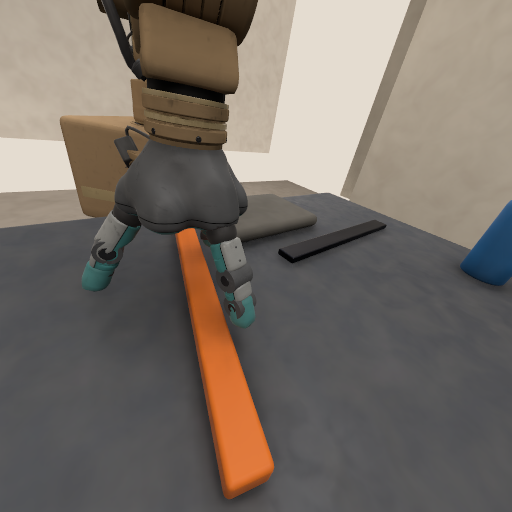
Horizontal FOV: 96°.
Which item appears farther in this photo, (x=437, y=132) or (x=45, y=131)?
(x=45, y=131)

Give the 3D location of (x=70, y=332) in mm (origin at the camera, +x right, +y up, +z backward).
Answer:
(-167, -69, -205)

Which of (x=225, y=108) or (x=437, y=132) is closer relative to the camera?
(x=225, y=108)

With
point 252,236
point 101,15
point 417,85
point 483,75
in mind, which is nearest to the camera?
point 252,236

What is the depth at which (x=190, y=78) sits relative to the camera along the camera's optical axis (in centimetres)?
13.2

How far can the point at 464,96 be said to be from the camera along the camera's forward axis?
8.372 ft

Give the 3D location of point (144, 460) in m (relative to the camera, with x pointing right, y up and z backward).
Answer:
(-0.070, -0.128, -0.142)

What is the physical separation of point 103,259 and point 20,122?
23.056 ft

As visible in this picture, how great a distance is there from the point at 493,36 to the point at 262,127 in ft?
22.549

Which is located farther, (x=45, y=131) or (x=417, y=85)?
(x=45, y=131)

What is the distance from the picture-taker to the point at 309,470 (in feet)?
0.495

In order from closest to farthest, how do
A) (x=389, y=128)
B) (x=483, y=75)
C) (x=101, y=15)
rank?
(x=483, y=75) → (x=389, y=128) → (x=101, y=15)

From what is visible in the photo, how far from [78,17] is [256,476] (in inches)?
288.89

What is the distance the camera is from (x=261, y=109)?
26.072ft

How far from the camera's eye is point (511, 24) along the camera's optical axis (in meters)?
2.205

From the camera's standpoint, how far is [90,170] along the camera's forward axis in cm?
65.5

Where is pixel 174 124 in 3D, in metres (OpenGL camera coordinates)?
(-0.053, 0.085, -0.147)

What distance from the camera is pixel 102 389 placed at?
0.171 metres

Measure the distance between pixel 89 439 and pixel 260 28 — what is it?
30.712 feet

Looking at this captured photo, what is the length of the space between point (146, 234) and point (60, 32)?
6.918m

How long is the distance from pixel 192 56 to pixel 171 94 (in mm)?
23

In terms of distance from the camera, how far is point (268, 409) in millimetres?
178

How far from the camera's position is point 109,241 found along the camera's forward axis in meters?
0.186
